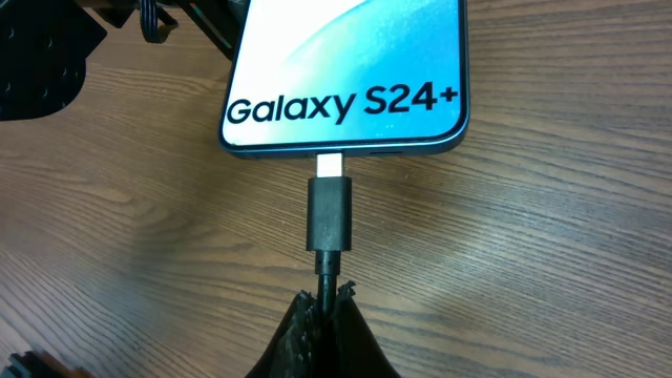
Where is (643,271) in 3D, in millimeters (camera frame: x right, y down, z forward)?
(196, 53, 213)

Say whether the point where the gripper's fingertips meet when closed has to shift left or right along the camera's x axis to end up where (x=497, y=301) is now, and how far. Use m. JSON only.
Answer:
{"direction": "right", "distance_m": 0.115}

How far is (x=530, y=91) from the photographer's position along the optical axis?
10.51 inches

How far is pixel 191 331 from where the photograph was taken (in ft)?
1.065

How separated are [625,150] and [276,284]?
284 mm

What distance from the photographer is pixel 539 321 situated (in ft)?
0.740

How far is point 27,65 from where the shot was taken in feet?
0.507

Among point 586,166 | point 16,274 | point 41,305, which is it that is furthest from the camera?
point 16,274

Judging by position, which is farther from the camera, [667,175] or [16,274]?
[16,274]

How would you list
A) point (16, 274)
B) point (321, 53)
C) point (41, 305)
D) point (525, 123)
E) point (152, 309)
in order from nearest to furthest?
1. point (321, 53)
2. point (525, 123)
3. point (152, 309)
4. point (41, 305)
5. point (16, 274)

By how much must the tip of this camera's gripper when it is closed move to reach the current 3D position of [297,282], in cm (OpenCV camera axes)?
(-3.0, 4.8, 20.1)

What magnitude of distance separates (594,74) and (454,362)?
9.32 inches

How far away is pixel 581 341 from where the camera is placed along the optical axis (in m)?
0.215

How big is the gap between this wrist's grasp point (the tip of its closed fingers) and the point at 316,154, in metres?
0.044

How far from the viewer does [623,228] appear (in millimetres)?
222

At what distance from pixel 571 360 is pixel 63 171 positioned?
0.603 metres

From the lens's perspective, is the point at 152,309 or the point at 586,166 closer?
the point at 586,166

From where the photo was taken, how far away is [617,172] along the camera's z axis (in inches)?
9.11

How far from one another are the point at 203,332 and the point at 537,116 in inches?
13.52

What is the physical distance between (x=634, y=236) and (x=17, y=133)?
78.8 centimetres

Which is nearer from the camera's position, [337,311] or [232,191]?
[337,311]

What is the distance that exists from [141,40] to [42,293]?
362mm

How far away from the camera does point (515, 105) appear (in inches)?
10.57

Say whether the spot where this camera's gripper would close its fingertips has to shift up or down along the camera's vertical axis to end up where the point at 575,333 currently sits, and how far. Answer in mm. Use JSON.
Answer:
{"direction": "down", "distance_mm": 59}

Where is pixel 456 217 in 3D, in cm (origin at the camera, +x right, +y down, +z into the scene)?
(9.5, 2.3, 26.2)

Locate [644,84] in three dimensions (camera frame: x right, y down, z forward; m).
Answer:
(0.221, -0.073, 0.240)

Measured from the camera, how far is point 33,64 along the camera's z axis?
0.512 feet
